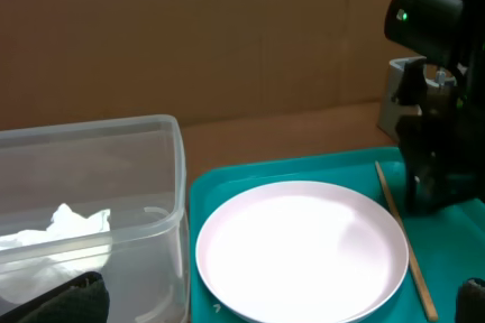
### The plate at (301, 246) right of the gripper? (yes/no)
Yes

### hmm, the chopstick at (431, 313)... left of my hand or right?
right

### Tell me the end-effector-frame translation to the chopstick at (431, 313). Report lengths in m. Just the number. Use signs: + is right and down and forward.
[0.114, 0.154, 0.130]

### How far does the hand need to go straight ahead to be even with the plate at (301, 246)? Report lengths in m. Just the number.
0.204

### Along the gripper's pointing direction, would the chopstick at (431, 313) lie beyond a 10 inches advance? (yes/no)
No

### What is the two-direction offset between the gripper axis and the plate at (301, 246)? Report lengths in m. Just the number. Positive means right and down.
[0.017, 0.149]

